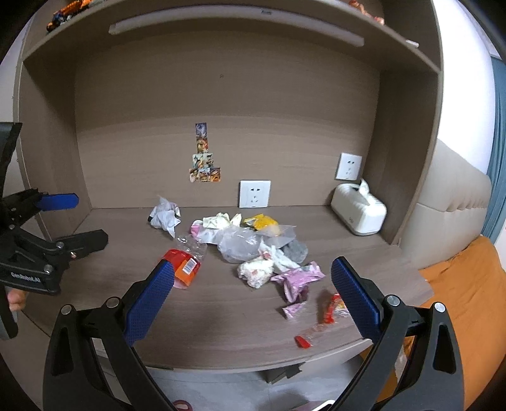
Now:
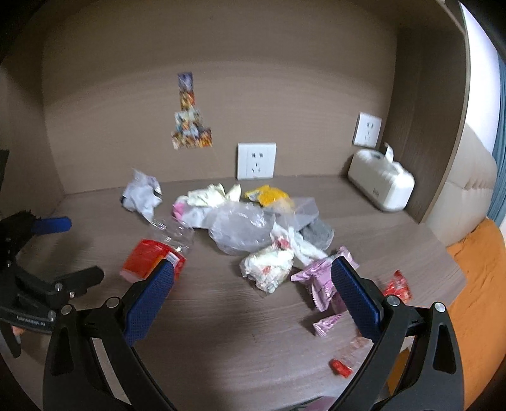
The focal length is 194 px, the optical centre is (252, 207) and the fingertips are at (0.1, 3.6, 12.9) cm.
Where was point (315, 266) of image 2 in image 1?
[288, 272]
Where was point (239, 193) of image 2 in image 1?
[240, 219]
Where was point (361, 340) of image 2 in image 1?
[321, 326]
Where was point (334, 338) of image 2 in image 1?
[299, 322]
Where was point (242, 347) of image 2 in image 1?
[233, 322]
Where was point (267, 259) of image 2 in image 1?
[255, 265]
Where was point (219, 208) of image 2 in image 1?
[225, 230]
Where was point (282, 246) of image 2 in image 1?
[266, 257]
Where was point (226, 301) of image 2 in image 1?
[226, 292]
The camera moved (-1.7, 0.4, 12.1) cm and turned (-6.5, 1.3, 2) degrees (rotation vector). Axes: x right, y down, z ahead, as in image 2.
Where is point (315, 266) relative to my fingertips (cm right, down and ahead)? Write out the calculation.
In image 1: (288, 272)
Lens distortion: small
With the camera's turn undone = (288, 272) rotated by (6.5, -1.3, -2) degrees = (284, 247)
Disparity in x = 284 − 315 = -31 px
Pixels from centre = 284 − 252 = 32 px
Depth = (focal length × move right − pixels from centre × move ahead) / disparity = (194 × (-1.7) − 32 × 12.1) / (-31) = (-329.8 − 387.2) / (-31) = -717 / (-31) = 23.1 cm
Right of the camera ≈ 8.1 cm
Down from the camera ≈ 7.6 cm
From the fingertips = (right, down, depth) − fingertips = (8.1, 7.6, 23.1) − (0.1, 3.6, 12.9) = (8.0, 4.0, 10.2) cm
Between the fingers? no
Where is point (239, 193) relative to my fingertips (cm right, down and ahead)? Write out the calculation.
In image 1: (240, 219)
Lens distortion: small
With the camera's turn undone = (240, 219) rotated by (6.5, -1.3, -2) degrees = (236, 197)
Disparity in y = 197 − 193 = 4 px, too small to triangulate
Estimated depth ≈ 34.3 cm
Right of the camera = (x − centre x) × depth / focal length = (239 − 252) × 34.3 / 194 = -2.3 cm
Down from the camera = (y − centre y) × depth / focal length = (193 − 207) × 34.3 / 194 = -2.5 cm
From the fingertips = (right, down, depth) − fingertips = (-2.3, -2.5, 34.3) − (0.1, 3.6, 12.9) = (-2.4, -6.1, 21.4) cm
Between the fingers? no
